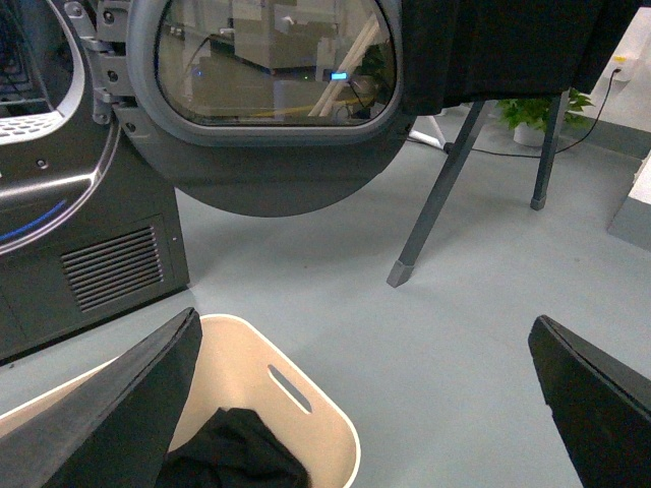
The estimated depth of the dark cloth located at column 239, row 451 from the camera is 49.0 cm.
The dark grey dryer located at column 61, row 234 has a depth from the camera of 69.7 cm.
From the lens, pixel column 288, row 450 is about 48.5 cm away.
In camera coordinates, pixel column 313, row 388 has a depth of 41.2 cm.
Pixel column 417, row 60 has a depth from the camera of 61.9 cm.
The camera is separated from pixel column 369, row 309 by 90.0 cm.
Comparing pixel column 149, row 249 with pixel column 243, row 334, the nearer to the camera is pixel column 243, row 334.
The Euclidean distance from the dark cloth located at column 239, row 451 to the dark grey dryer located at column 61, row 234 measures 49.1 cm.
